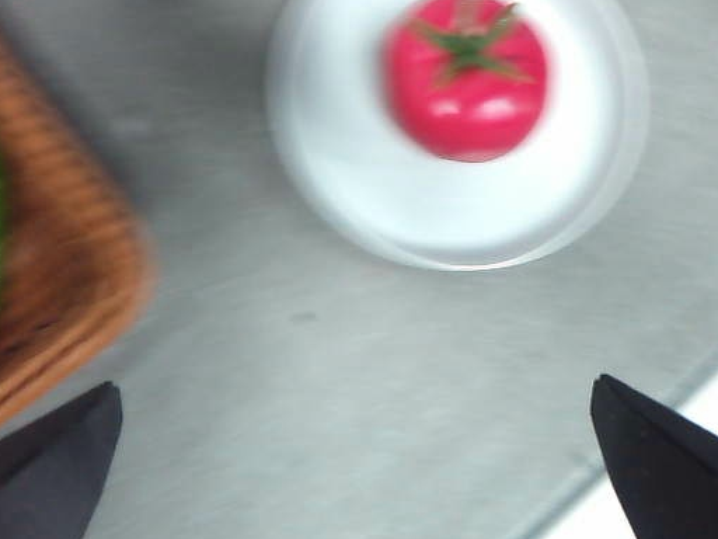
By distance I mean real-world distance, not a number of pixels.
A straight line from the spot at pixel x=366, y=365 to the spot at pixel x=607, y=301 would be 13.3 cm long.
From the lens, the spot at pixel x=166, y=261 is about 34.2 cm away.
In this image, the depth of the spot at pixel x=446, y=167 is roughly 34.5 cm.
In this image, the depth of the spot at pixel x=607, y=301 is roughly 34.2 cm.
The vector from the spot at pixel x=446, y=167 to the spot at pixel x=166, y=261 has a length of 16.0 cm.
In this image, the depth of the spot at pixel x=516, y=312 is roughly 34.1 cm.
